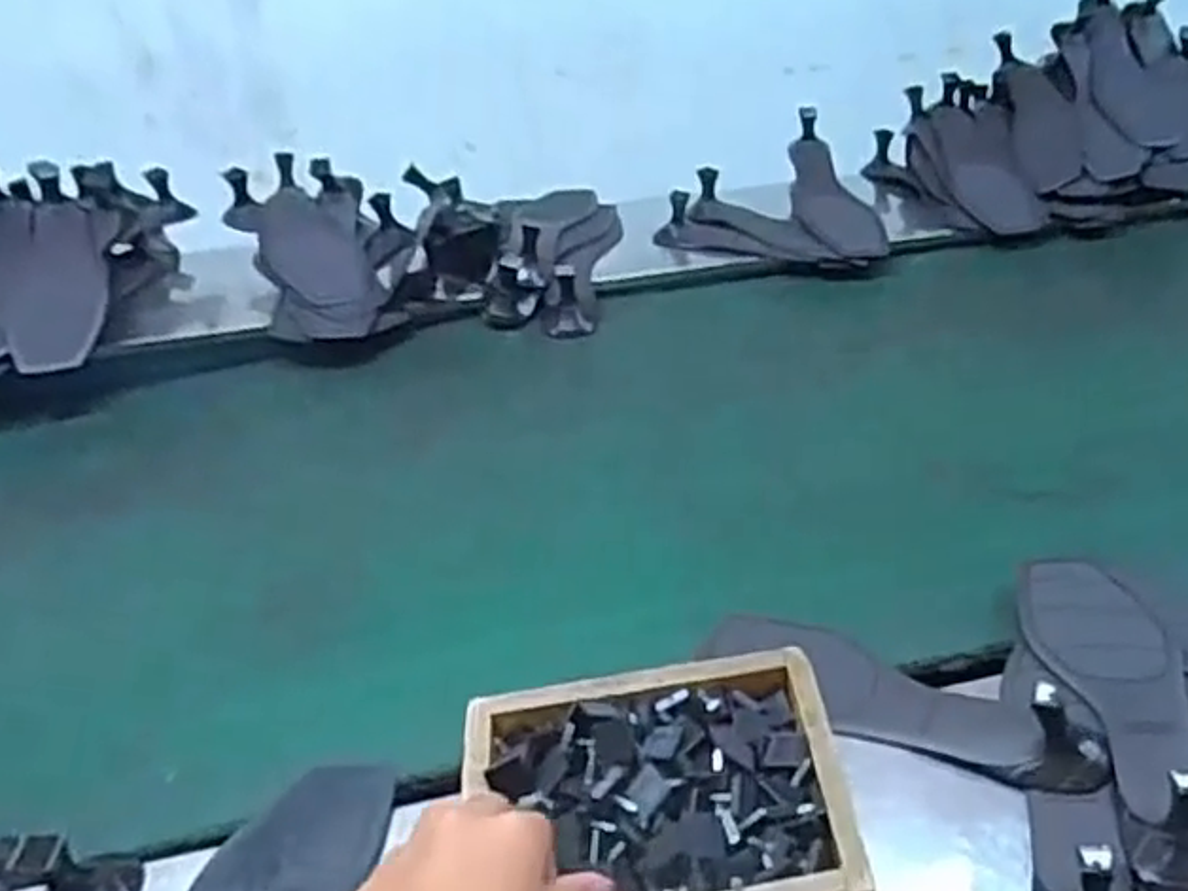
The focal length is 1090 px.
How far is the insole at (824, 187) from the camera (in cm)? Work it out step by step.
Edges: (798, 111), (887, 258)
True size ≈ 18.4 cm
Apparent size = sqrt((887 - 798)^2 + (258 - 111)^2) = 172 px
Distance from the camera = focal length * true size / apparent size = 1090 * 18.4 / 172 = 116.6 cm
